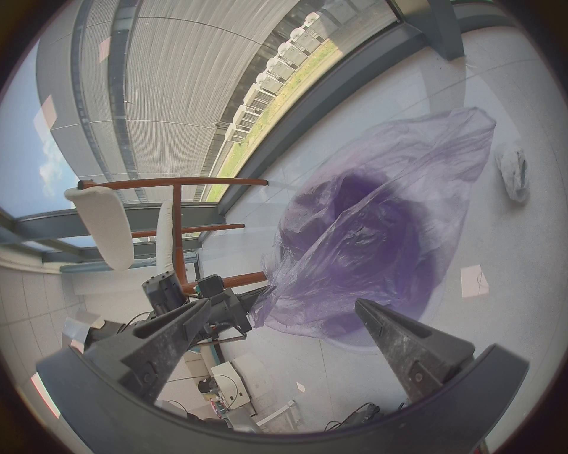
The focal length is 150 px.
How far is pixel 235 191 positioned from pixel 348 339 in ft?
2.910

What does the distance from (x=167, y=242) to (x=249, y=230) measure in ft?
1.855

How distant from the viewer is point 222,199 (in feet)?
3.496

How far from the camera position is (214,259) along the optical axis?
164.6 cm

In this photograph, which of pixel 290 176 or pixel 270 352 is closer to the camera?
pixel 290 176

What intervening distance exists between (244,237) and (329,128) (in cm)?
74.0

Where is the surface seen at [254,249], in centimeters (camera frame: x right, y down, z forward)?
(-15.8, 12.3, 83.1)

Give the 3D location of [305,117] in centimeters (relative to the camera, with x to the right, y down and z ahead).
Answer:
(7.1, -34.4, 41.7)

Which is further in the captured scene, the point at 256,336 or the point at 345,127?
the point at 256,336

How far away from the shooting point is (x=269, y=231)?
2.305 feet

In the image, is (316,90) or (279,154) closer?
(316,90)

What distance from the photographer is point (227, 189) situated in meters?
0.969

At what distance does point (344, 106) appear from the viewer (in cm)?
35.6

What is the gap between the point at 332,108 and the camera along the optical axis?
0.382m

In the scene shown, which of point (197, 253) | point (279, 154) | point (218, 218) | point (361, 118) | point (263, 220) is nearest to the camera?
point (361, 118)

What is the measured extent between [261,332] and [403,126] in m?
1.182

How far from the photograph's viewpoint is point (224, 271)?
1.353 m

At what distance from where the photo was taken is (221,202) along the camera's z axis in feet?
3.582

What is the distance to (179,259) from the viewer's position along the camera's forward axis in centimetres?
42.1

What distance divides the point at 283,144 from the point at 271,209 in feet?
0.909

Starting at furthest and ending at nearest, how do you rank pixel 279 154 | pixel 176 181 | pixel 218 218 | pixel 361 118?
pixel 218 218 → pixel 279 154 → pixel 176 181 → pixel 361 118

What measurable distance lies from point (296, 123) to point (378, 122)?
0.258 meters

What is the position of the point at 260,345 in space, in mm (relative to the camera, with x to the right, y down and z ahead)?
(-163, 843, 928)
